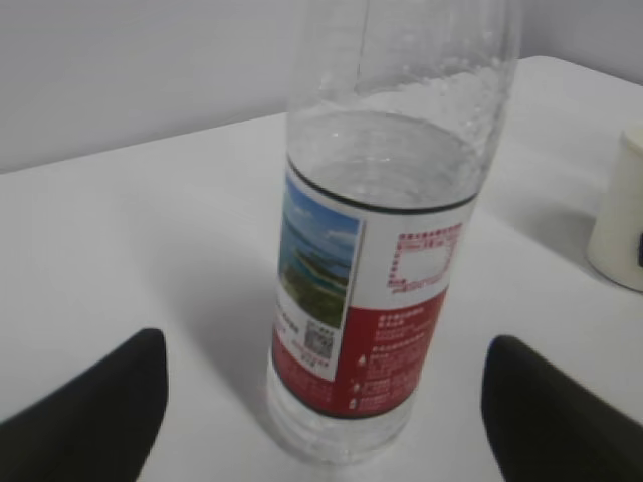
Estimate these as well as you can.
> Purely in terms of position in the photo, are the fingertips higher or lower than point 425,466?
higher
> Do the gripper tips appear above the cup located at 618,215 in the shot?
no
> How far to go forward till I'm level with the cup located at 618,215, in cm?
23.6
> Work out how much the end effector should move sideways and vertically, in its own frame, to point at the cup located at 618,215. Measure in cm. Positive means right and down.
[20.6, 4.4]
